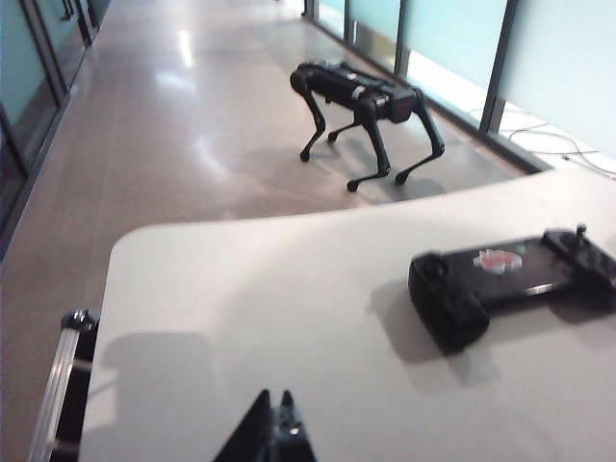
How far to the left or right of where the gripper is pointing is the remote control at pixel (510, 289)? Round it. Say it as you would aloud. Answer: right by eight inches
If the gripper moves 20 inches in the direction it points, is it still short of the remote control at pixel (510, 289), or not? (yes/no) Answer: no
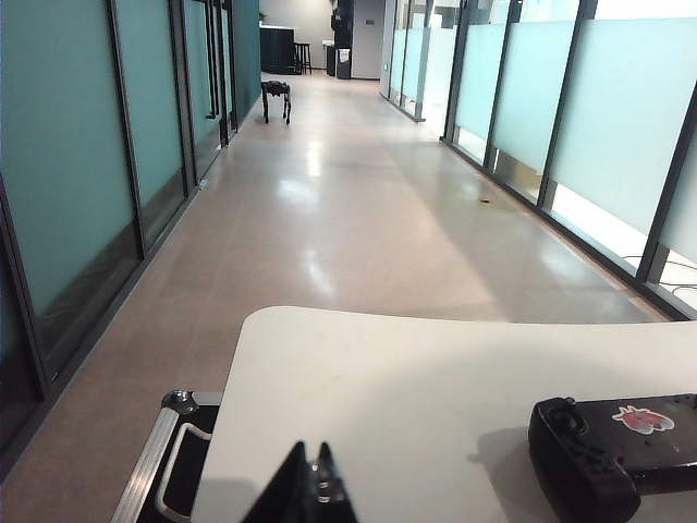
How far to the left or right of where the gripper is pointing is the remote control at pixel (615, 449)? Round it. Say it as you would aloud. Answer: right by eight inches
If the gripper moves 20 inches in the direction it points, is it still short of the remote control at pixel (615, 449), or not? (yes/no) Answer: no
